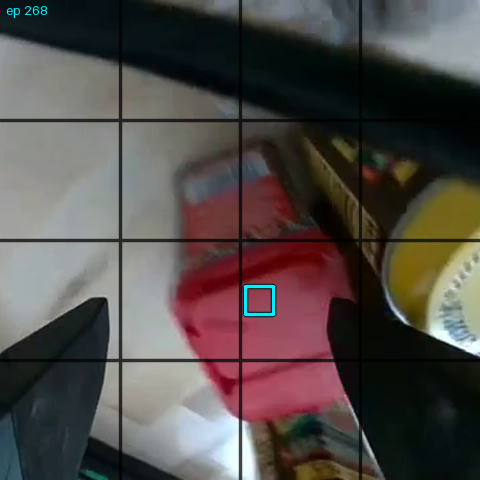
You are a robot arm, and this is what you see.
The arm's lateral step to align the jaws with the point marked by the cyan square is 1.1cm to the right.
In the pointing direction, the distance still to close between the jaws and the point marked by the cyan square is 0.7cm.
